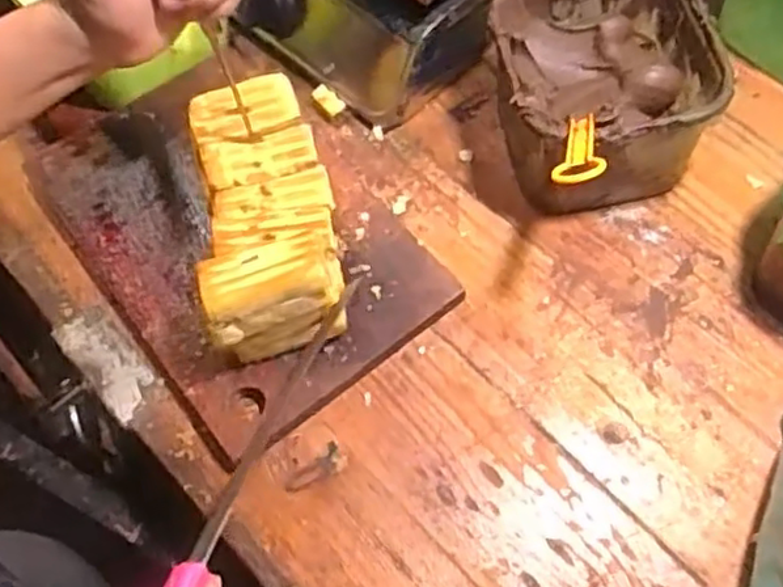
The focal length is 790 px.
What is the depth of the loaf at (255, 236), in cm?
52.5
